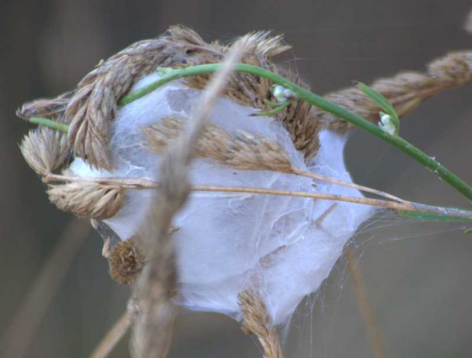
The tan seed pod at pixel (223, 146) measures 0.3 in across.
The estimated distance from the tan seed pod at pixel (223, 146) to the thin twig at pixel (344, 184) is 1.0 in.
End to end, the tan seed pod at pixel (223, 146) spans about 1.2 in.
